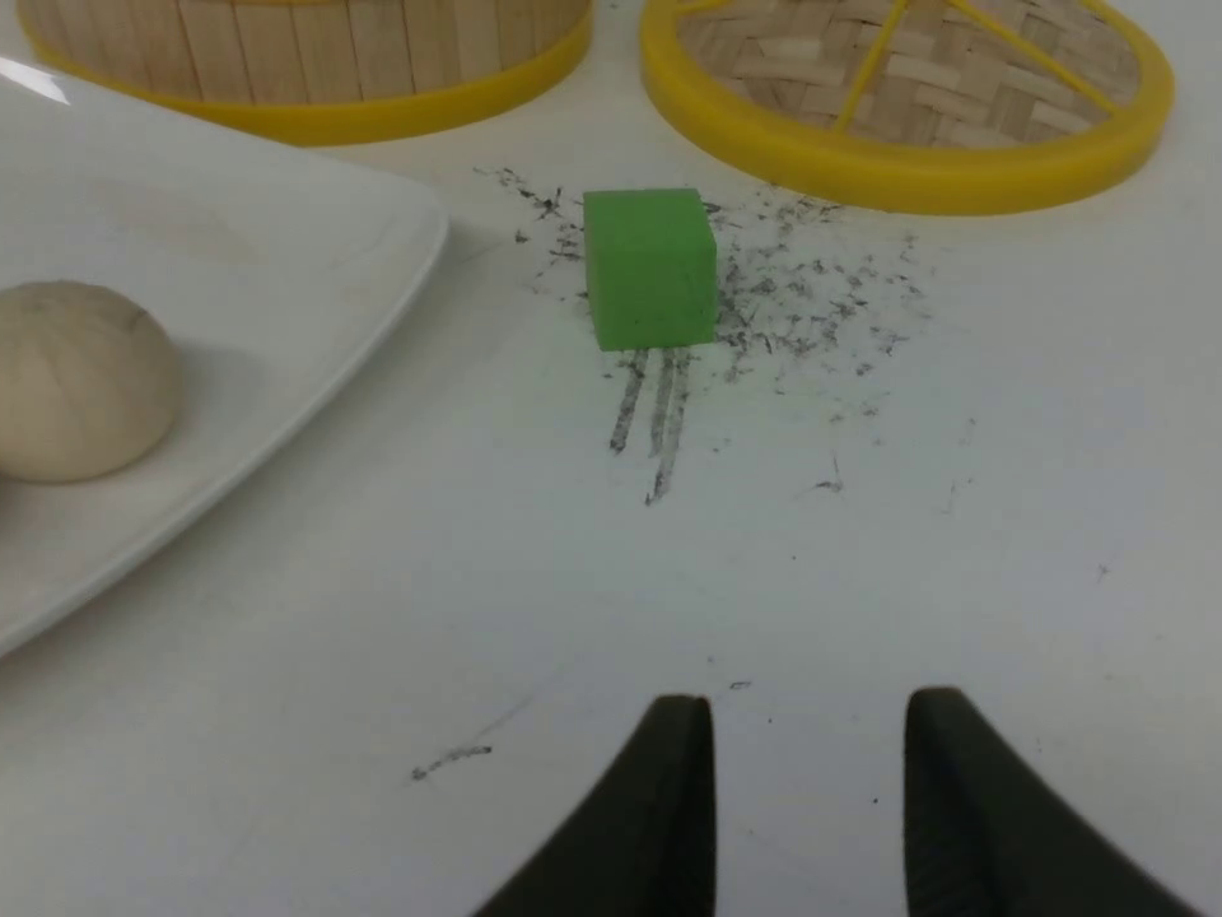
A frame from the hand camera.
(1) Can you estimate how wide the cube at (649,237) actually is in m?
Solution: Around 0.037 meters
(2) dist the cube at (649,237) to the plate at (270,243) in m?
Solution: Around 0.124 meters
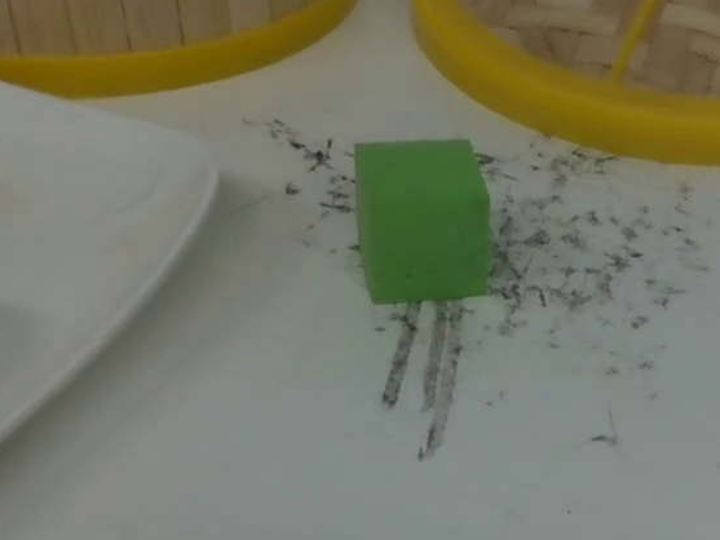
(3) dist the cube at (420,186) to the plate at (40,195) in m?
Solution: Around 0.123 meters
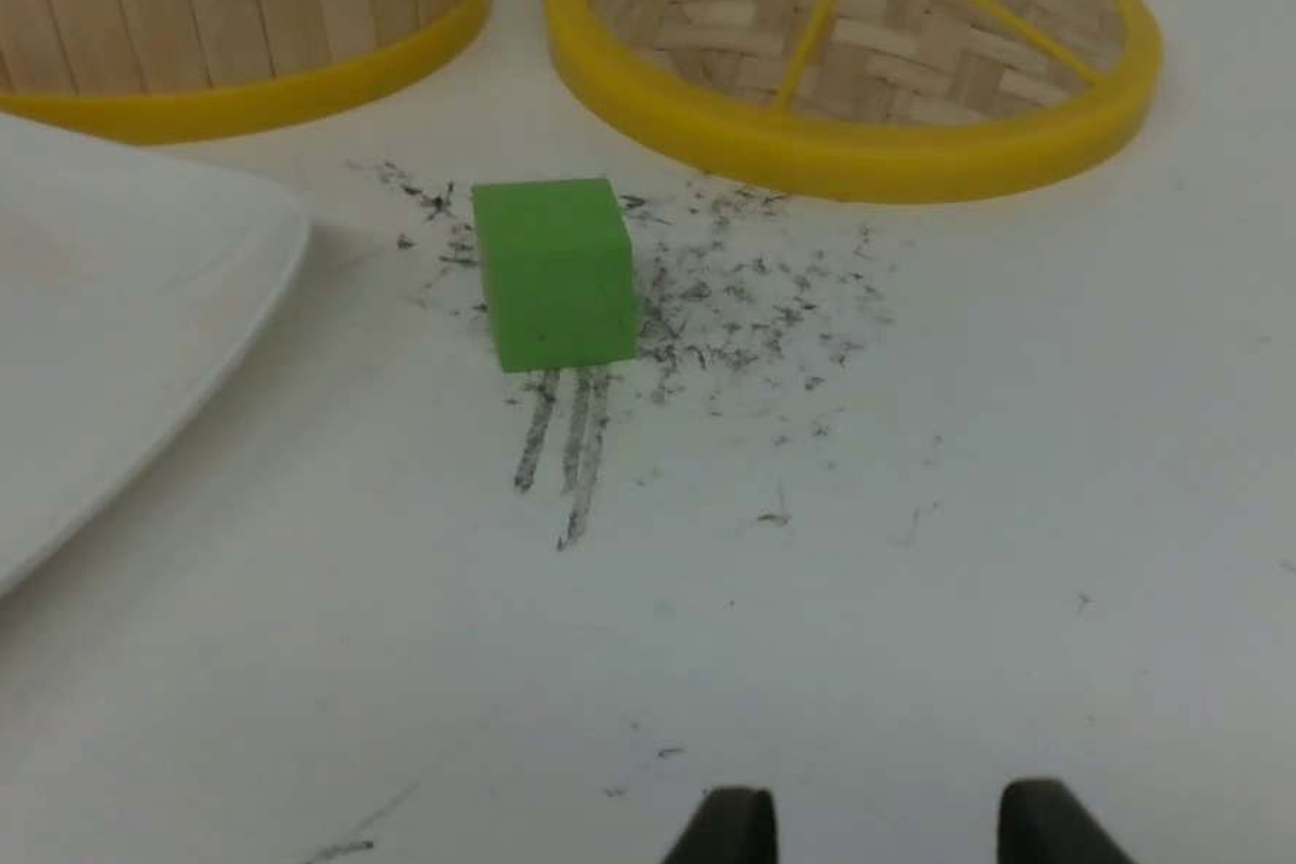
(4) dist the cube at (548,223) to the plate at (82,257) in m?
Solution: Around 0.126 meters
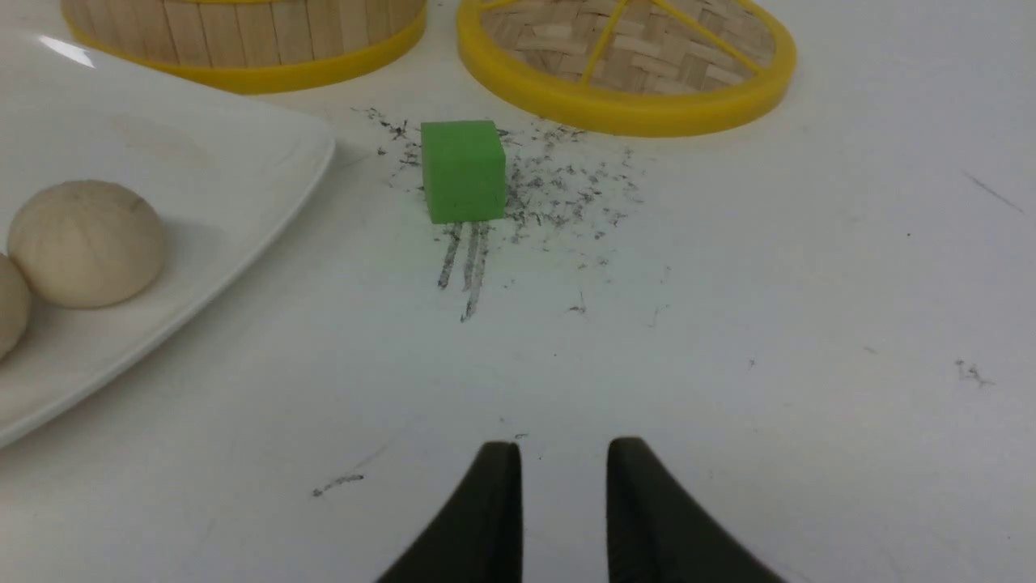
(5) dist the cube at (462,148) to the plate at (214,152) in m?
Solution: Around 0.129 meters
